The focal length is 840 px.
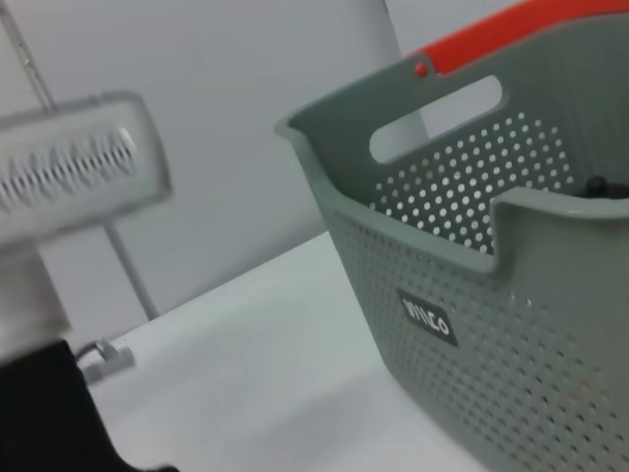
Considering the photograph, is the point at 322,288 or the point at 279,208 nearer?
the point at 322,288

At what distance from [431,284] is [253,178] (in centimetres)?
46.4

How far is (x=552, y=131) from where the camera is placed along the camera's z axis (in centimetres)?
63.3

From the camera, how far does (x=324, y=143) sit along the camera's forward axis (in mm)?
569

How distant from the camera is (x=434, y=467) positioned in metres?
0.498

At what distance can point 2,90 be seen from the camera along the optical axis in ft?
2.466

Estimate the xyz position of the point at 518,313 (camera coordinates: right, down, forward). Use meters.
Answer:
(0.083, 0.032, 0.351)

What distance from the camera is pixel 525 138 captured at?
2.065 feet

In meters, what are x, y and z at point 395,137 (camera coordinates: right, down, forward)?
(0.086, -0.105, 0.900)

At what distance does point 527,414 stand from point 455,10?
0.468 m

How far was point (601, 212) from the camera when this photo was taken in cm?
26.6

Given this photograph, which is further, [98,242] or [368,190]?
[98,242]

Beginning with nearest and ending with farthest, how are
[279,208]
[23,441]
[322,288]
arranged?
[23,441], [322,288], [279,208]

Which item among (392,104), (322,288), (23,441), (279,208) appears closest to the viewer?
(23,441)

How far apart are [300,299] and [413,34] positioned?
0.285m

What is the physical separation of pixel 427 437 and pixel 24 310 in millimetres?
259

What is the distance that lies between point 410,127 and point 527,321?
58.0 cm

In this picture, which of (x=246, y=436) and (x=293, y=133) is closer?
(x=293, y=133)

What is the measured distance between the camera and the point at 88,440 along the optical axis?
388 mm

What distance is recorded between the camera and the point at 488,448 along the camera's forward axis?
17.93 inches

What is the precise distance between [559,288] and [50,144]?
21.3cm

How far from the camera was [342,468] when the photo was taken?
0.527 meters

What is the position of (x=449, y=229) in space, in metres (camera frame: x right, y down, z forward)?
(0.100, -0.005, 0.628)
